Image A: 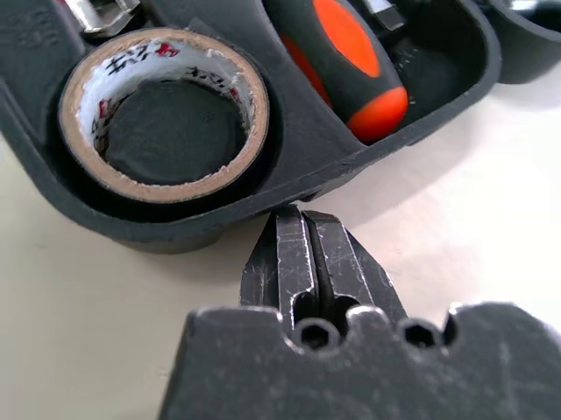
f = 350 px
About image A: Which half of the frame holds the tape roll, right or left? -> Left.
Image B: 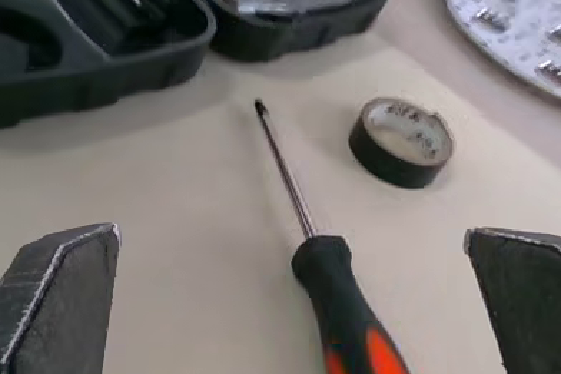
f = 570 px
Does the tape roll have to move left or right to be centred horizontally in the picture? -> Left.
